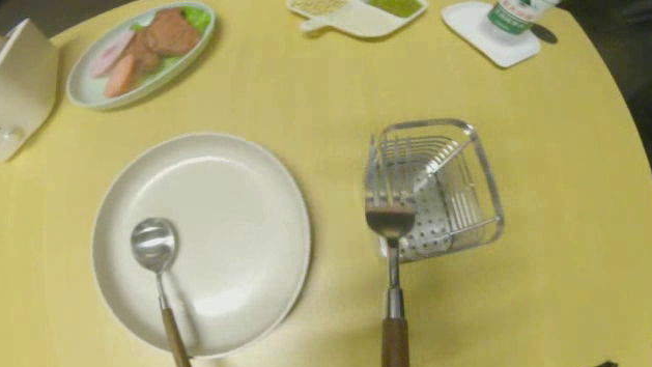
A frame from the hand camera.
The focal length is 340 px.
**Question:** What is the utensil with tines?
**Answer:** It is a metal fork with a brown handle.

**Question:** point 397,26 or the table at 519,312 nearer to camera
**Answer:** the table at 519,312

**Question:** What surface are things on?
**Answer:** A yellow tabletop

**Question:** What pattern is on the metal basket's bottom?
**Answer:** It has a pattern of small round holes.

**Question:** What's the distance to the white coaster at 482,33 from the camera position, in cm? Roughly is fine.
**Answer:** approx. 42 cm

